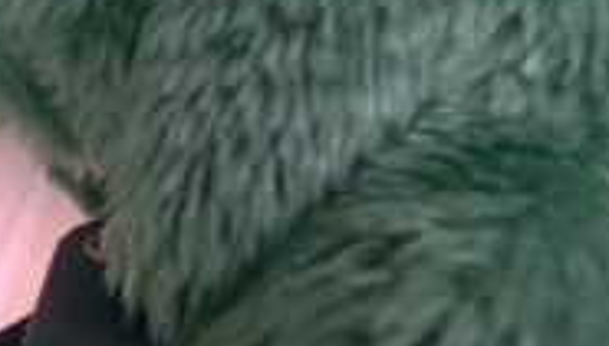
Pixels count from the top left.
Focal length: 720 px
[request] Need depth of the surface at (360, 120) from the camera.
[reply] 6.5 centimeters
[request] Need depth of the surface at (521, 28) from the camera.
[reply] 6.6 centimeters
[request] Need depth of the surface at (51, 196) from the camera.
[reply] 16.7 centimeters
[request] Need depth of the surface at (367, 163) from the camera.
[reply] 6.5 centimeters
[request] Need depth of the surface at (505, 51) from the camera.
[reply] 6.6 centimeters
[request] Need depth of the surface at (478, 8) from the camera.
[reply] 6.6 centimeters
